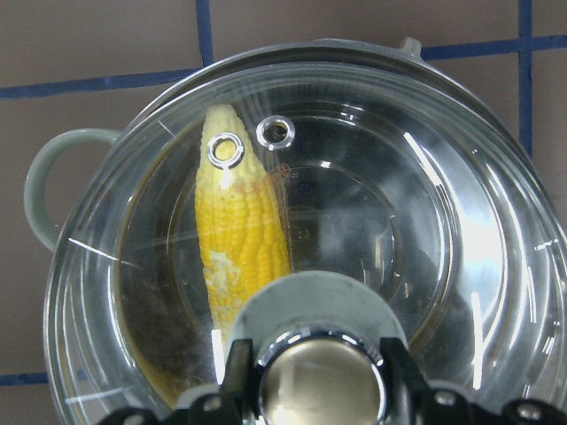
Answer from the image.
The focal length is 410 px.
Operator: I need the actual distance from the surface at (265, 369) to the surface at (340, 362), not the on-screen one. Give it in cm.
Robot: They're about 2.4 centimetres apart.
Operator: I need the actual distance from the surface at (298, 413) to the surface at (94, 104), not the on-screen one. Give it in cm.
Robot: They're about 28.5 centimetres apart.
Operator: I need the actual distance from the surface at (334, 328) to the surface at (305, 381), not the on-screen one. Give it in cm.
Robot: They're about 1.9 centimetres apart.
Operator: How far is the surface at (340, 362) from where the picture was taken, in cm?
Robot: The depth is 13.2 centimetres.
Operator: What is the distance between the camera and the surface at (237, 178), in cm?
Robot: It's roughly 20.1 centimetres from the lens.
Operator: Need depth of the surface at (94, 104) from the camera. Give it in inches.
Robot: Roughly 12.6 inches from the viewpoint.
